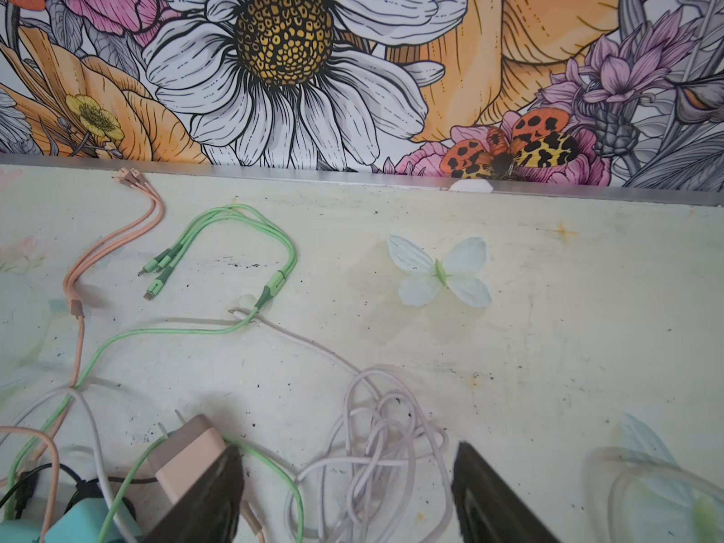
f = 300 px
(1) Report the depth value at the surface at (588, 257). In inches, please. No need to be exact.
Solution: 13 inches
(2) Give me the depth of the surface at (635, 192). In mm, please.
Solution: 398 millimetres
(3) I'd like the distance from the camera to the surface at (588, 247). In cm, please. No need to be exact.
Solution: 33 centimetres
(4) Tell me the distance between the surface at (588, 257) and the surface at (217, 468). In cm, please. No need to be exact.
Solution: 37 centimetres
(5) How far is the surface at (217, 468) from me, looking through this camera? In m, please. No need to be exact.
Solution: 0.07 metres
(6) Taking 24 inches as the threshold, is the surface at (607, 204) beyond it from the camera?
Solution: no
